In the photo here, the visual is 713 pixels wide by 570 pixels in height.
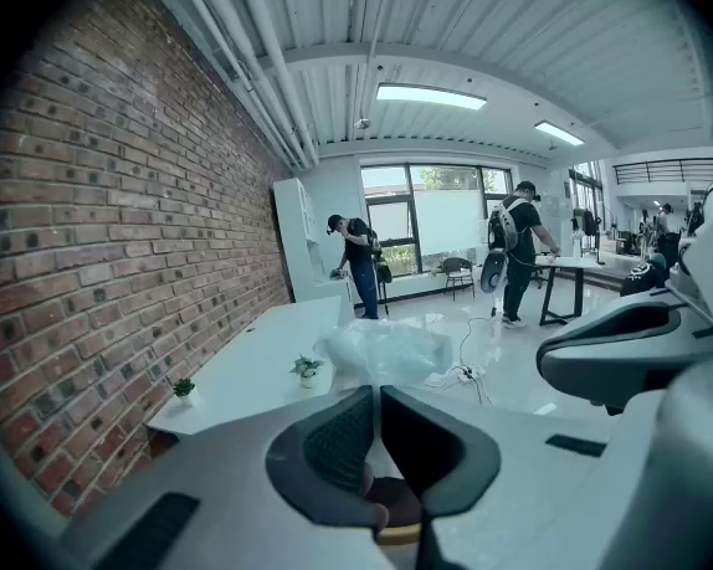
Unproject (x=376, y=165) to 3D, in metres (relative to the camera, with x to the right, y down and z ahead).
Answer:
(0.359, -2.306, 3.291)

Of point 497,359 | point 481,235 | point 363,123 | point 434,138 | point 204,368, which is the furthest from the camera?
point 481,235

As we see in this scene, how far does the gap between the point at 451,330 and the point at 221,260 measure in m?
2.301

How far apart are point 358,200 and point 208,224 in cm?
268.4

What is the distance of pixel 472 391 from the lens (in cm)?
109.9

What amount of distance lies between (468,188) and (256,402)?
4.732 m

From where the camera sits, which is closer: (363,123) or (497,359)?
(497,359)

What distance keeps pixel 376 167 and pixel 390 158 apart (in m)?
0.320

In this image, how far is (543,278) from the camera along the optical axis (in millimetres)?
2616

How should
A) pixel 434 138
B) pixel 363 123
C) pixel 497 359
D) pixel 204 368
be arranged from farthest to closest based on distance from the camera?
pixel 434 138 > pixel 363 123 > pixel 497 359 > pixel 204 368

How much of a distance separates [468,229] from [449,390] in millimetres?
3595

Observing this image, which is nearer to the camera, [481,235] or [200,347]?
[200,347]

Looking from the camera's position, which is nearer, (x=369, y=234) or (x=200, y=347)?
(x=200, y=347)

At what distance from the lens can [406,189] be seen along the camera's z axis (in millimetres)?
3416

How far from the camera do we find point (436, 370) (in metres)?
0.111

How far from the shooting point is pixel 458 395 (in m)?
1.110

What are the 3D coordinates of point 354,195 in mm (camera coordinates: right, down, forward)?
(-48, -1568, 3141)

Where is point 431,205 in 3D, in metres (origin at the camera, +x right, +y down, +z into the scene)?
(1.502, -1.642, 3.501)

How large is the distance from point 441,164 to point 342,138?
2.085 m

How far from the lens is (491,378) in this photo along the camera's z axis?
1163 mm

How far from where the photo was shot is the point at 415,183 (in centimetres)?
340.7

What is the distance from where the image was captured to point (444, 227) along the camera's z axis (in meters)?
3.586

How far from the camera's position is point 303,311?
1.275 metres
